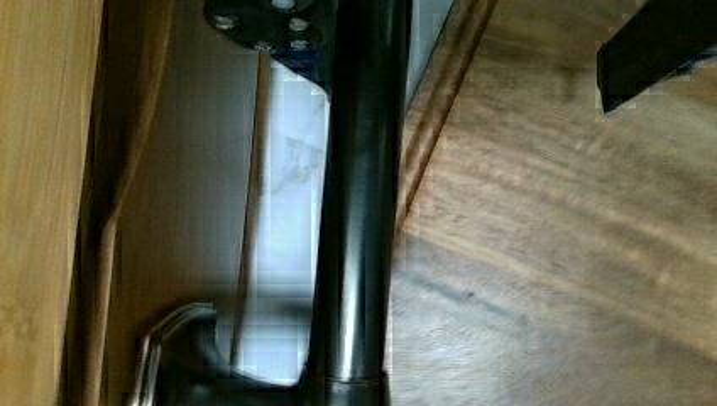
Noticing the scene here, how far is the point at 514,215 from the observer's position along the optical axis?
0.20 metres

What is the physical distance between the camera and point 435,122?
0.674 feet

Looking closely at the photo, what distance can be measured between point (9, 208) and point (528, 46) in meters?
0.18

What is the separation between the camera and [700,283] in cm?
19.9

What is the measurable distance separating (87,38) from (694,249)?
21.0cm

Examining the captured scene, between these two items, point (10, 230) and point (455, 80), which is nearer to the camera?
point (10, 230)

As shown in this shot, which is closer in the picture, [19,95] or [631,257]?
[19,95]

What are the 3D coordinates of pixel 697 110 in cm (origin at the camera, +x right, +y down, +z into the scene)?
(12.7, -3.3, 20.0)

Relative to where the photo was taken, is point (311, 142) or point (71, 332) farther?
point (311, 142)

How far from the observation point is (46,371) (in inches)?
3.88

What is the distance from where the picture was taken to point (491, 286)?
20.3 centimetres

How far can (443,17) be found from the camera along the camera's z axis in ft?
0.68

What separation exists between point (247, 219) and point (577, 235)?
0.433 ft

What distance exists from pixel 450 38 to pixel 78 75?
143mm

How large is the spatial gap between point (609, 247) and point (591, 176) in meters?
0.03

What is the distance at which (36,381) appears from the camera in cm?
9.9

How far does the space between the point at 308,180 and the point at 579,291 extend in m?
0.12

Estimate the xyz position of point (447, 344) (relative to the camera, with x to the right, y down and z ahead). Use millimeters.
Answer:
(31, 57, 202)

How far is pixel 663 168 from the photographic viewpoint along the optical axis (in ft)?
0.66

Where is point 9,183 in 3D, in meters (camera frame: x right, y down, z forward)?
(-0.069, -0.003, 0.101)

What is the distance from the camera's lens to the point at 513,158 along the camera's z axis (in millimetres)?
204
